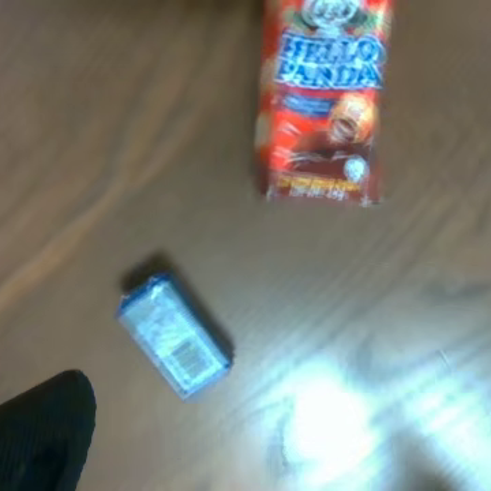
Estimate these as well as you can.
To center on the small blue box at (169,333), the arm must translate left.
